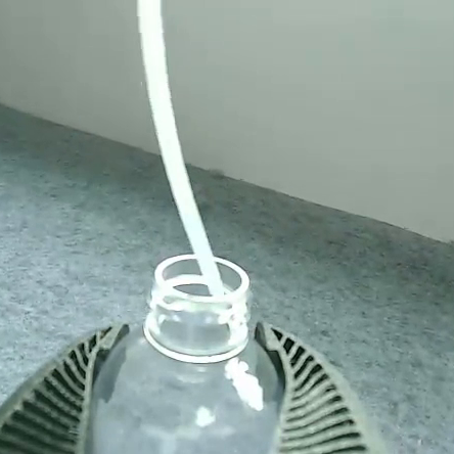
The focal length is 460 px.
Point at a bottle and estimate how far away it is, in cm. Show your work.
Pixel: (187, 391)
Opposite edges: (99, 372), (275, 372)
Size in the image = 275 − 99 = 176 px
Actual size ≈ 4.0 cm
Depth = focal length × actual size ÷ size in the image = 460 × 4.0 ÷ 176 = 10.5 cm
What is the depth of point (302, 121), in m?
0.456
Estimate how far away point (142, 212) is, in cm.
44.1
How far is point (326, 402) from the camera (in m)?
0.092
